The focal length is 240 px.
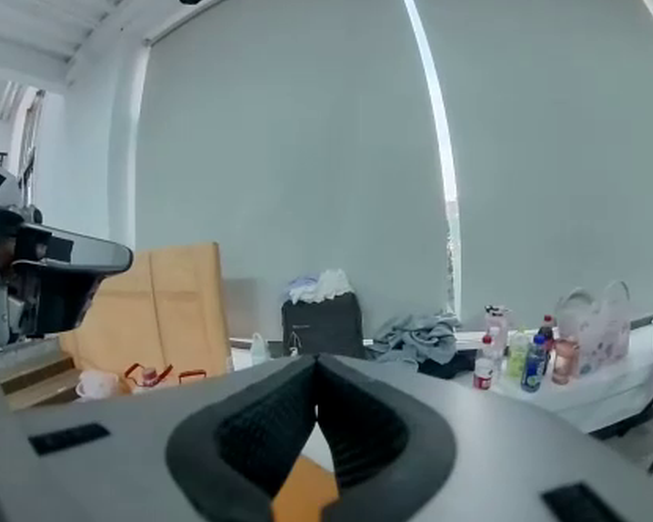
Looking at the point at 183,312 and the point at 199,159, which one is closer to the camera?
the point at 183,312

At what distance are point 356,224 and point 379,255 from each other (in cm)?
16.0

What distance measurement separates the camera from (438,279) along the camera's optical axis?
926 millimetres

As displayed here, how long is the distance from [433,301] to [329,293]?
43.4cm

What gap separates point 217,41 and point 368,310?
5.426ft

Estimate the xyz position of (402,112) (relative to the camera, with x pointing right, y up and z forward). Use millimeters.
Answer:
(308, 589, 826)

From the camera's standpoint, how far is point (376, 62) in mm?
804

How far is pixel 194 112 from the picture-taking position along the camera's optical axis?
1036 mm

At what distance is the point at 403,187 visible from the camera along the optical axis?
88.5 centimetres

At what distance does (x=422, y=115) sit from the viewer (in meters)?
0.810

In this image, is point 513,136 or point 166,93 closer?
point 513,136

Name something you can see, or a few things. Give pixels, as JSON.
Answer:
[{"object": "cushion", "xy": [301, 516]}]

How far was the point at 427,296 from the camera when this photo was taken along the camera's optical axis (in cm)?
94.9

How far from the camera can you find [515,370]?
2.351 feet

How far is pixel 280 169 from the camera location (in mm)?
978

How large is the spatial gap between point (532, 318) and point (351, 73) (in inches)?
50.62

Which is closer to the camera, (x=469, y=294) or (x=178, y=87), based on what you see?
(x=469, y=294)

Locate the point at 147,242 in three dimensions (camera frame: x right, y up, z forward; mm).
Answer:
(-1069, 93, 1208)
